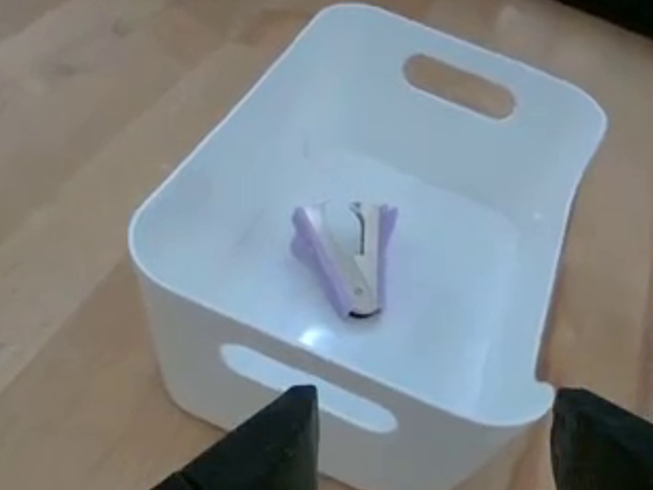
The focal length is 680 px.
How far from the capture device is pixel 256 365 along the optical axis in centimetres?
21.7

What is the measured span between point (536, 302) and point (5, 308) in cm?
21.0

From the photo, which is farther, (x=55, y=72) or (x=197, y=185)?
(x=55, y=72)

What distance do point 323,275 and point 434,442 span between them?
119 mm

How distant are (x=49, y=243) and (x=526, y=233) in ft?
0.724

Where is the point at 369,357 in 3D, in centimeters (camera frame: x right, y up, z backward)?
(1.8, -4.7, -28.3)

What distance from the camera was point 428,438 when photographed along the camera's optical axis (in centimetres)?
19.4

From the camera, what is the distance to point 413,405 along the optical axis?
18.4cm

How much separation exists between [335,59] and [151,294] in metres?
0.178

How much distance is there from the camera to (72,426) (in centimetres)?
24.6

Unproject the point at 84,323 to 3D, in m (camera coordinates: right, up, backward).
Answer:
(-0.097, -0.032, -0.276)

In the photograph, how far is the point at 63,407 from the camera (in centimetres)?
25.0

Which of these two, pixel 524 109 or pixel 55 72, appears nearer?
pixel 524 109

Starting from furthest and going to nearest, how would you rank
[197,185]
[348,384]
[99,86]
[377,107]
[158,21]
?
[158,21]
[99,86]
[377,107]
[197,185]
[348,384]

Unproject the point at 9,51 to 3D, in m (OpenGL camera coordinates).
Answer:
(-0.173, 0.105, -0.389)

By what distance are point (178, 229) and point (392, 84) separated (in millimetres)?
145

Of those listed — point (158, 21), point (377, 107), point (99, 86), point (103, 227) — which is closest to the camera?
point (103, 227)

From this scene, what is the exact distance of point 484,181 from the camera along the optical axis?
13.49 inches

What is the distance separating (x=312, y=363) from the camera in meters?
0.188

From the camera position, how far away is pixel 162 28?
43.0 centimetres

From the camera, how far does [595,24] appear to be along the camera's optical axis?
549mm

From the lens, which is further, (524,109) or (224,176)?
(524,109)

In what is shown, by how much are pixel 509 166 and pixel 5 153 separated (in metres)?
0.243
